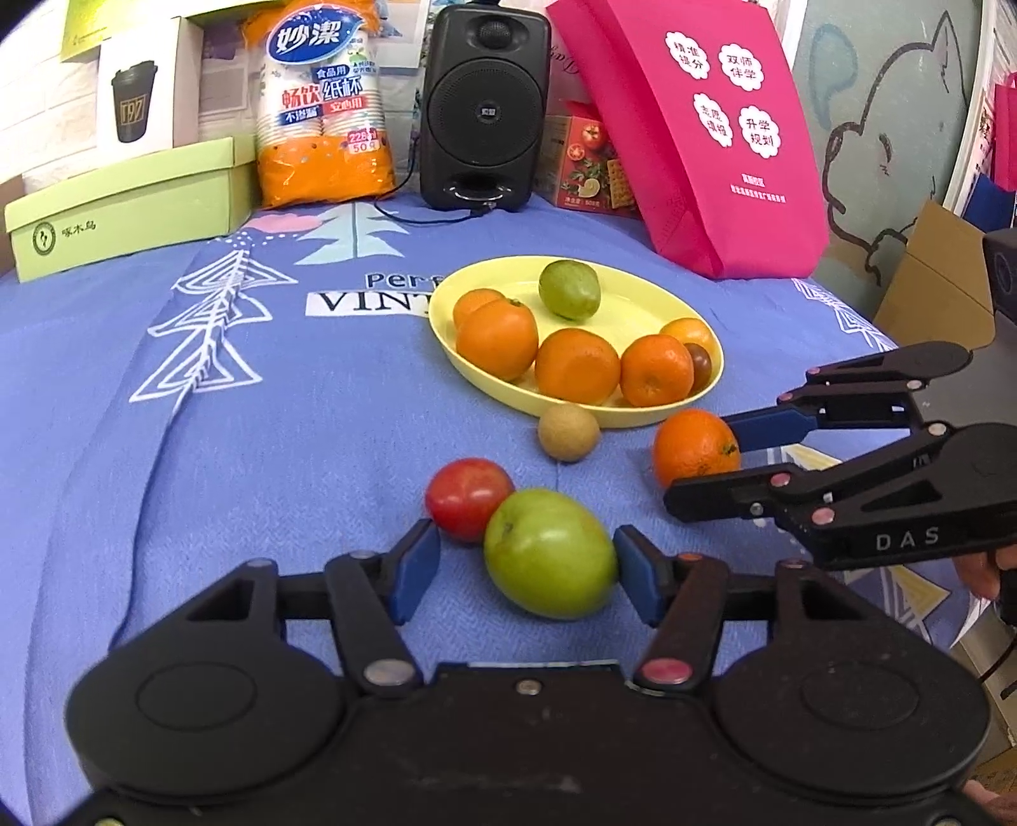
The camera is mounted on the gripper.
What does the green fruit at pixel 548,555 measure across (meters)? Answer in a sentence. In reality, the green fruit at pixel 548,555 is 0.042 m wide.
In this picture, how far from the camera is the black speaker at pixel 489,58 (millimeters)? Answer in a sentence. From the lens, the black speaker at pixel 489,58 is about 368 mm away.
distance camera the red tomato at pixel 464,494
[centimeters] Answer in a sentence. The red tomato at pixel 464,494 has a depth from the camera of 15.2 cm.
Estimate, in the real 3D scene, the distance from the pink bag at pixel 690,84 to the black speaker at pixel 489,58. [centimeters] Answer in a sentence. The direct distance between the pink bag at pixel 690,84 and the black speaker at pixel 489,58 works out to 23.1 cm.
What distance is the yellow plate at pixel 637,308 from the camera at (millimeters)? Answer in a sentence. The z-distance from the camera to the yellow plate at pixel 637,308 is 345 mm.
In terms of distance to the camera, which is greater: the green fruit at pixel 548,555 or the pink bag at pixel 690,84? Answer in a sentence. Of the green fruit at pixel 548,555 and the pink bag at pixel 690,84, the more remote from the camera is the pink bag.
